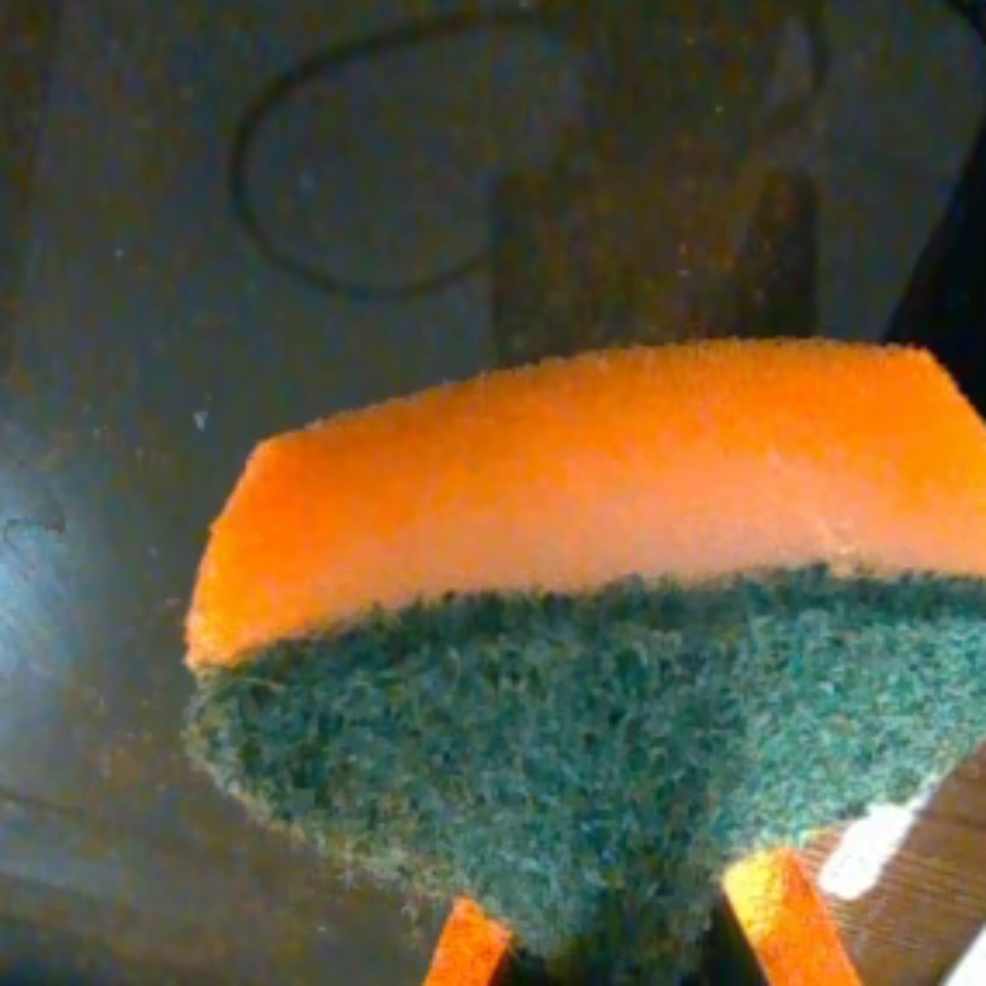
teleop here, will the sponge fit between the pads at 90 mm open? Yes or no?
Answer:
yes
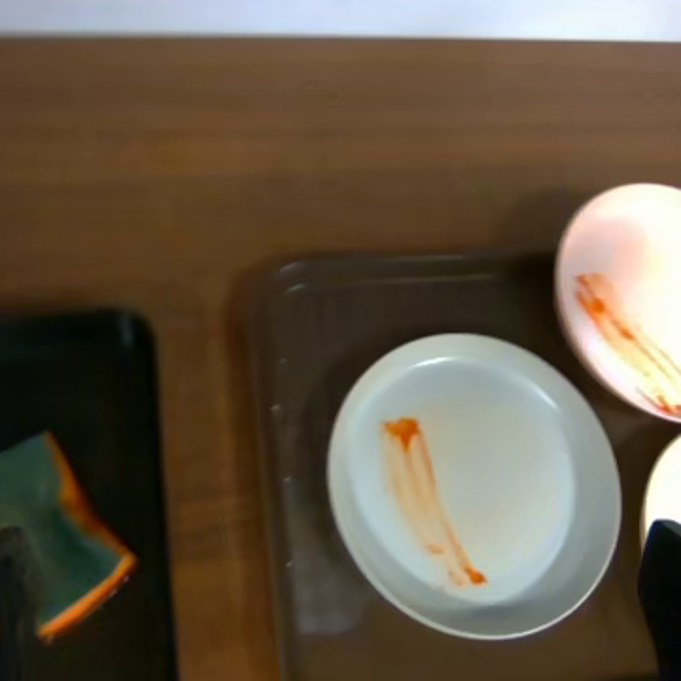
teleop here, will the smeared plate near (x=477, y=519) fit between the pads at 100 mm open? Yes or no?
Answer:
no
